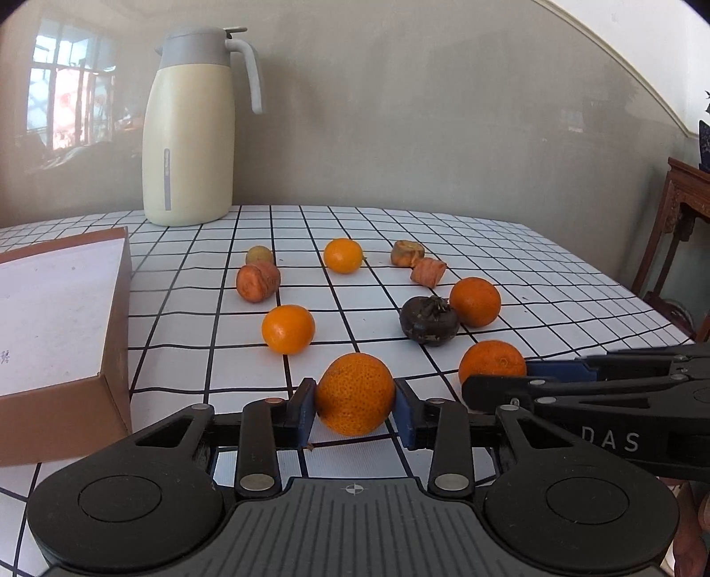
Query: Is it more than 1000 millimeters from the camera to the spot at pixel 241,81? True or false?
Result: False
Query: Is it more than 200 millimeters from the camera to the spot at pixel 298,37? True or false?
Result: True
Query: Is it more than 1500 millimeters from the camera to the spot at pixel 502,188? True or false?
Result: False
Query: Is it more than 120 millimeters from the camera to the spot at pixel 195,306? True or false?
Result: True
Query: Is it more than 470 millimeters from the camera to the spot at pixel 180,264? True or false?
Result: False
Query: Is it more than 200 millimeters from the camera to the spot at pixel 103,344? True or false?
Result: False
